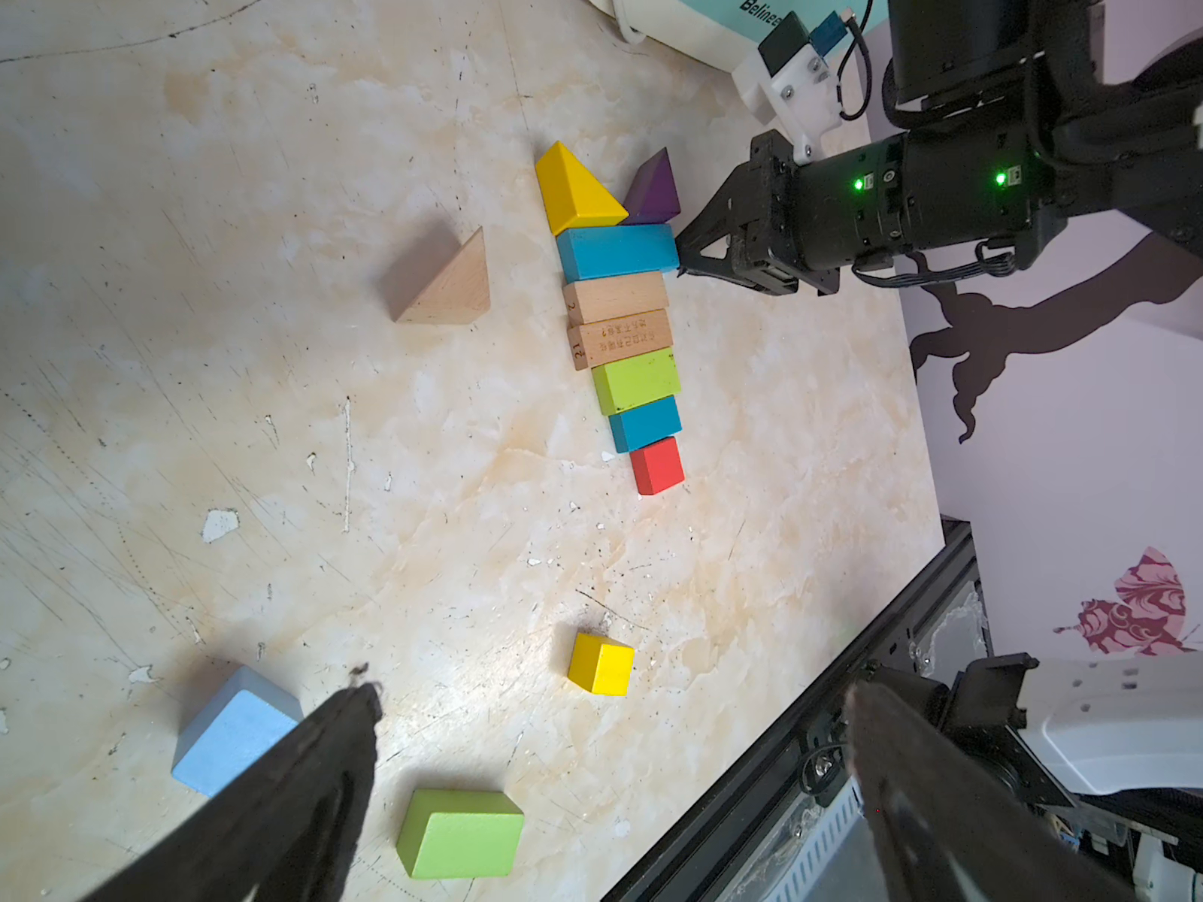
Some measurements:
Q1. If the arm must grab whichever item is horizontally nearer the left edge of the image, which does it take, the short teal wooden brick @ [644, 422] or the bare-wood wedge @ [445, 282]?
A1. The bare-wood wedge.

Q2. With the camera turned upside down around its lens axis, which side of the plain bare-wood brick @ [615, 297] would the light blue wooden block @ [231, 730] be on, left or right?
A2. Right.

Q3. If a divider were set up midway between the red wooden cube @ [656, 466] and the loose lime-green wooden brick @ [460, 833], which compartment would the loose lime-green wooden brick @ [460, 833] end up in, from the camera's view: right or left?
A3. Left.

